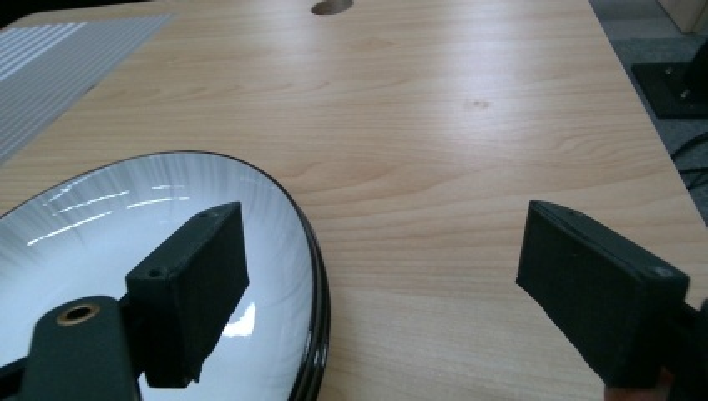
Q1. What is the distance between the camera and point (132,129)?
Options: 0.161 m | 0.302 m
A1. 0.302 m

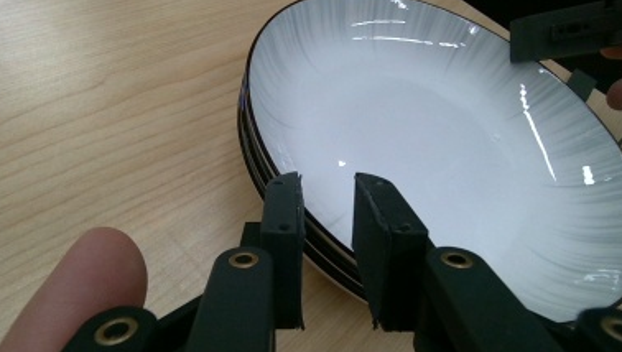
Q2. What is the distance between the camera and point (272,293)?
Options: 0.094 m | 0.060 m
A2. 0.060 m

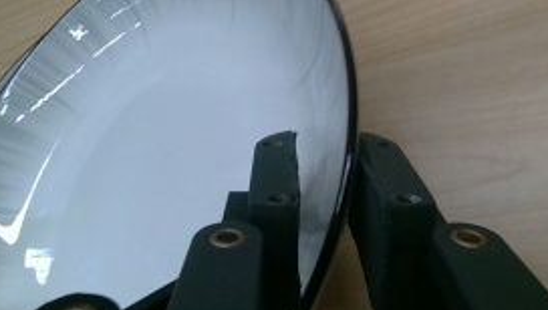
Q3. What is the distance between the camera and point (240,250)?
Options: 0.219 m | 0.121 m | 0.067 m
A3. 0.067 m

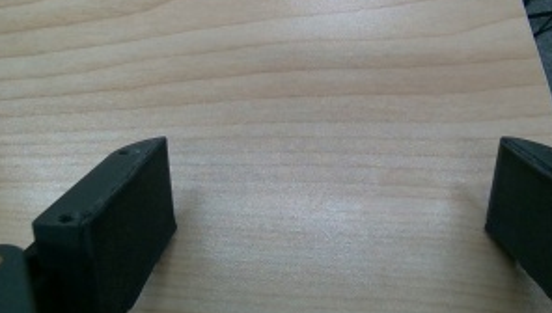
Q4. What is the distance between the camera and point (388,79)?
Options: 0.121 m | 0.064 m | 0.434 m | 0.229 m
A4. 0.121 m

